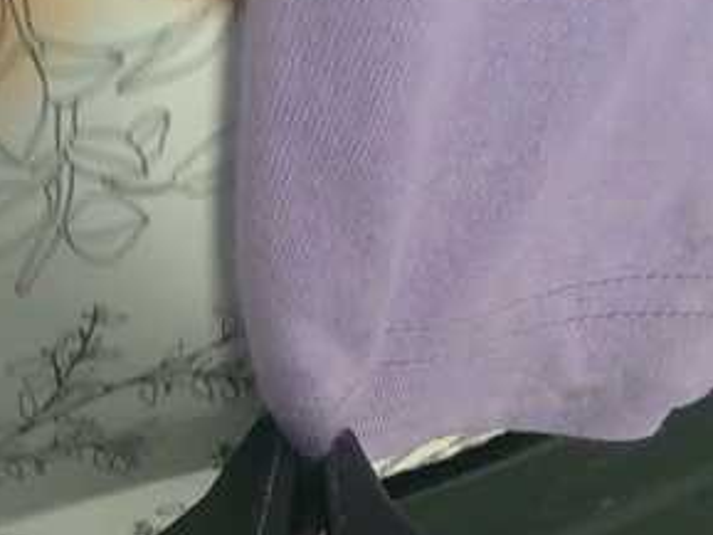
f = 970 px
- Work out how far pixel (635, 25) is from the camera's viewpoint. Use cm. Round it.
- 12 cm
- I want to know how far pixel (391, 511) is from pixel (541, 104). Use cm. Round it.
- 5 cm
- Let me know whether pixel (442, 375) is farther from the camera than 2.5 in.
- yep
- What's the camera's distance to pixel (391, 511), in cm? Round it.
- 10 cm
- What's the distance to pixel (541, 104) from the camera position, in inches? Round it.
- 5 in
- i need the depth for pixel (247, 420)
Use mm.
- 144 mm
